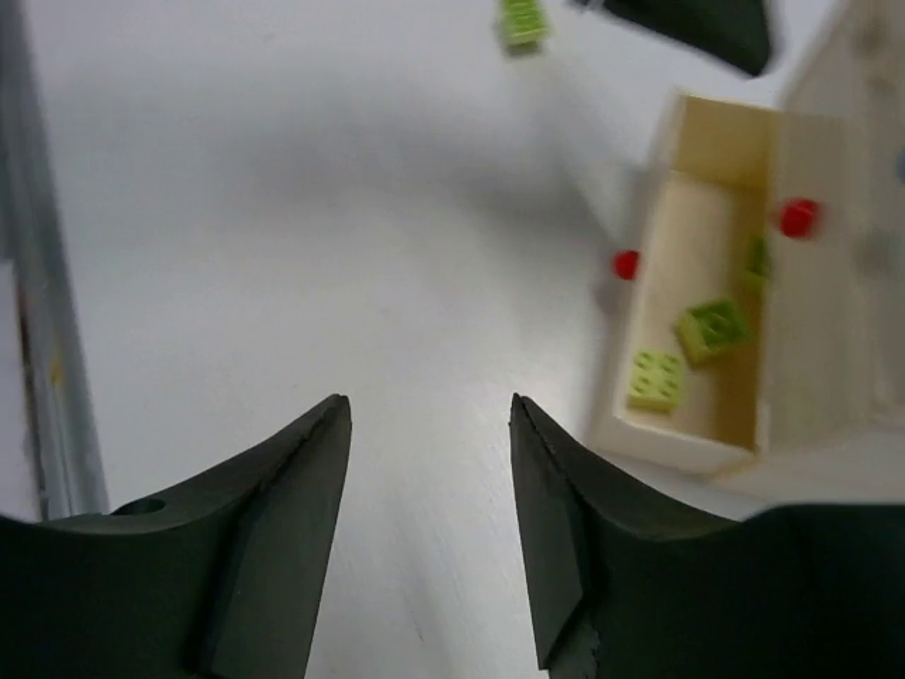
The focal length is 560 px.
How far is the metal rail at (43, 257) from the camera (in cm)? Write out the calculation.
Actual size ≈ 4.3 cm
Edges: (13, 262), (66, 254)
Size in the image = √((66 − 13)² + (262 − 254)²) = 54 px
Distance from the camera = focal length × actual size ÷ size in the image = 560 × 4.3 ÷ 54 = 44.6 cm
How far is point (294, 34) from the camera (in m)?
0.503
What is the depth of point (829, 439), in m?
0.210
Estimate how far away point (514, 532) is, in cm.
33.1
